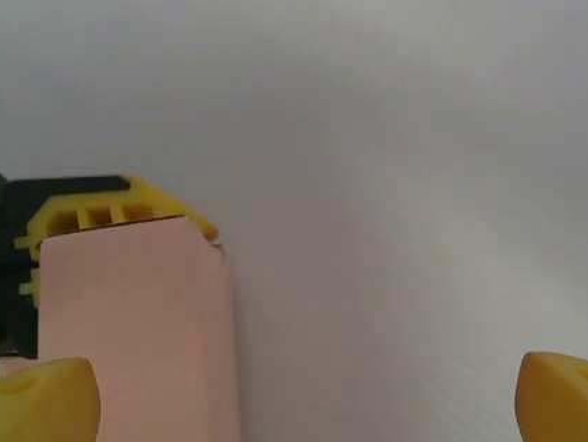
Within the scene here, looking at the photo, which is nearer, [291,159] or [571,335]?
[571,335]

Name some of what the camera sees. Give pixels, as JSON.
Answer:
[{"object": "pink card", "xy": [137, 379]}]

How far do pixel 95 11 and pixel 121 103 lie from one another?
62 mm

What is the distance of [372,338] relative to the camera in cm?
22.5

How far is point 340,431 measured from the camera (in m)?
0.223

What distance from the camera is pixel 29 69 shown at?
30.1 centimetres

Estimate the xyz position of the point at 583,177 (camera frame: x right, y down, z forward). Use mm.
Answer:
(114, -17, 211)

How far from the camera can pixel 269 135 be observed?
9.93 inches

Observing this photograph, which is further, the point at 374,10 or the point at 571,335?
the point at 374,10

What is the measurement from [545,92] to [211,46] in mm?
158

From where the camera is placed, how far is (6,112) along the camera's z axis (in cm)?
30.1

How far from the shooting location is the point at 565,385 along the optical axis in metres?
0.080

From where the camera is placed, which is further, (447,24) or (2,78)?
(2,78)

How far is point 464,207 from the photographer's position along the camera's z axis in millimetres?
222

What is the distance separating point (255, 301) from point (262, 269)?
1.4cm

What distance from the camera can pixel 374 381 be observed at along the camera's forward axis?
0.222 metres

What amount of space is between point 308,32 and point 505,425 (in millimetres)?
187

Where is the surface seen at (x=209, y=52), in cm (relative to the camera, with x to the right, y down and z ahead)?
(-4.3, -8.5, 26.9)
